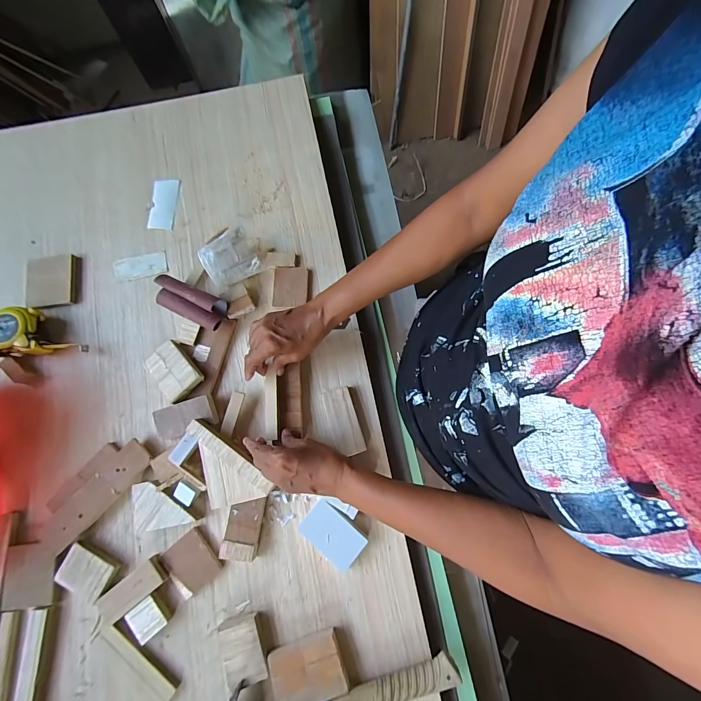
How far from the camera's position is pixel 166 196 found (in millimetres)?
556

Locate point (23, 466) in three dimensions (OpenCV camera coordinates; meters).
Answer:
(-0.447, 0.159, 0.470)

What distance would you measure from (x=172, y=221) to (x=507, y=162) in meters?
0.492

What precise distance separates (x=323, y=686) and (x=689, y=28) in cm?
60.9

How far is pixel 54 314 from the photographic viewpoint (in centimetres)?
51.9

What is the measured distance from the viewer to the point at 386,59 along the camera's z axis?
1.285 m

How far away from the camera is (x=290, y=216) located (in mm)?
544

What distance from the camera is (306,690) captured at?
1.293ft

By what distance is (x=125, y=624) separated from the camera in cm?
41.8

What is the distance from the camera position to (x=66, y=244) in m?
0.539

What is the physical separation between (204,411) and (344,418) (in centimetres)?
19.0

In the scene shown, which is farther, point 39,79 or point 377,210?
point 39,79

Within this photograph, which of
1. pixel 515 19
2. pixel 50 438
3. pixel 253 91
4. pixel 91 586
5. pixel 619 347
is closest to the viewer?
pixel 619 347

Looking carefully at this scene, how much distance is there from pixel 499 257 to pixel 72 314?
0.595m

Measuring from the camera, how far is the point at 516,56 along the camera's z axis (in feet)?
4.151

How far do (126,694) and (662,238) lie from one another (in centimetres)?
66.3

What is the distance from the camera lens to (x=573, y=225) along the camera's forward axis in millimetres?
180

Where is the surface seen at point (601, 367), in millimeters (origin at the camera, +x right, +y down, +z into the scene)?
(122, 8, 167)

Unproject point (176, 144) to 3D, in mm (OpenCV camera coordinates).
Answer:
(-288, -342, 570)

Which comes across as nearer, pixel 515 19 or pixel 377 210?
pixel 377 210

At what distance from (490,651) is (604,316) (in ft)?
1.744

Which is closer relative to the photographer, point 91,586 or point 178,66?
point 91,586

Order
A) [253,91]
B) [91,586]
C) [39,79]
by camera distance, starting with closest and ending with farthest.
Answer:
[91,586] < [253,91] < [39,79]
